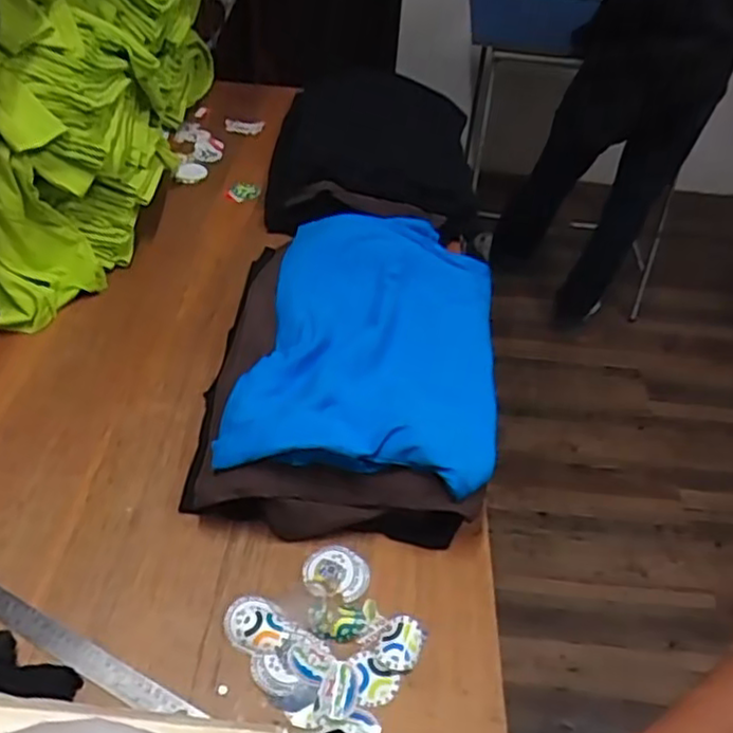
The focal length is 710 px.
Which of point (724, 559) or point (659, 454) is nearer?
point (724, 559)

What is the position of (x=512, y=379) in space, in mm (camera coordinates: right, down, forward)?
(437, 38, 2138)

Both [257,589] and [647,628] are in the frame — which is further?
[647,628]

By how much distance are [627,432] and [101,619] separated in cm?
171.5

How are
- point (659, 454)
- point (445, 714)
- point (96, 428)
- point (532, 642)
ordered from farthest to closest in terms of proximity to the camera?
point (659, 454), point (532, 642), point (96, 428), point (445, 714)

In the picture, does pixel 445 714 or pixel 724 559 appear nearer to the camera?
pixel 445 714

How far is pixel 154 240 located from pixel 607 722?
51.51 inches

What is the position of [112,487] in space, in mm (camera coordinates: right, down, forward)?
(-303, 144, 854)

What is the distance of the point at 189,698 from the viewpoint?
26.89 inches

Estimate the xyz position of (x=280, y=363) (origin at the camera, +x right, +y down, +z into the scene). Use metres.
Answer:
(-0.110, -0.004, 0.917)

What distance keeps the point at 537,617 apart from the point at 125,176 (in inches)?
50.18

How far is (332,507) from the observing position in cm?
80.7

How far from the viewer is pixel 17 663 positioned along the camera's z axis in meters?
0.687

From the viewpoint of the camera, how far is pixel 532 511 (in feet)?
6.049

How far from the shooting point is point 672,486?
1977mm

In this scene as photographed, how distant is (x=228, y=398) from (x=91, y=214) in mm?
428

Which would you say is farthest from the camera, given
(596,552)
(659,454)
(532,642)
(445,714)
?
(659,454)

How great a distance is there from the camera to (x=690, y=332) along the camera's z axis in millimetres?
2539

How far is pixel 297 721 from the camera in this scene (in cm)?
68.3

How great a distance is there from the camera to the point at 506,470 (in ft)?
6.276

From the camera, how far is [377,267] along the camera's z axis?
109.7 cm

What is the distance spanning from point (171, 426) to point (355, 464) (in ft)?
0.863

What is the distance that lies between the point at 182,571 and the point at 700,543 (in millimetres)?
1526
